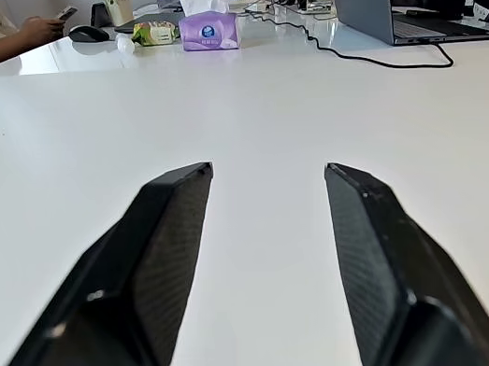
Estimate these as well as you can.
[request] So how far away from us is the purple tissue box in this picture? Answer in a sentence.
[reply] I'd say 23.1 in.
[request] What's the overall length of the purple tissue box? Tell me briefly.
[reply] Estimated 4.5 in.
